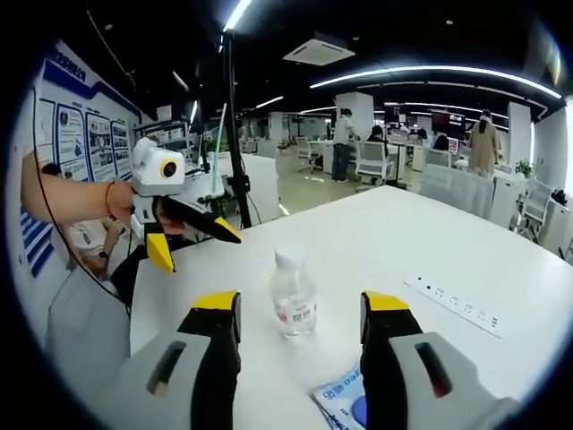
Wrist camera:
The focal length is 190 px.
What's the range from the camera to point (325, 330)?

about 0.263m

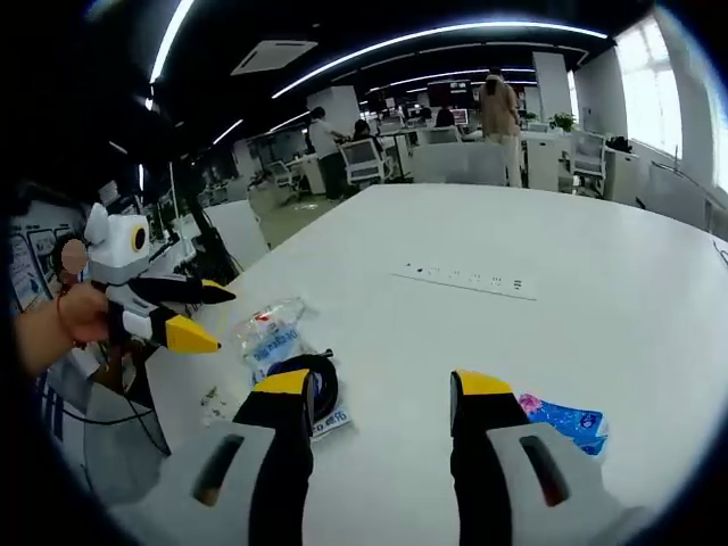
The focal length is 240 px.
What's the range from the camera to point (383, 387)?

about 0.288m

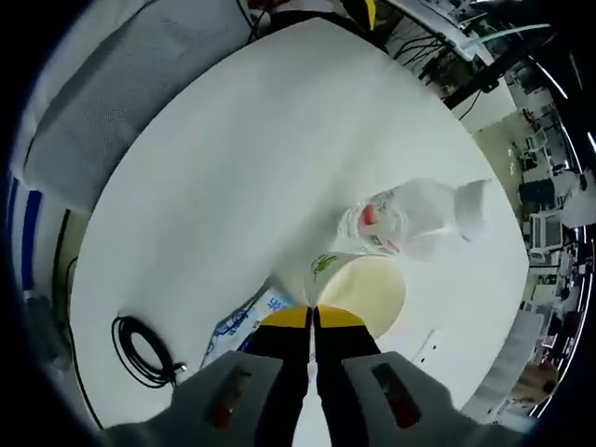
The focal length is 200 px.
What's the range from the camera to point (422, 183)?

about 0.113m

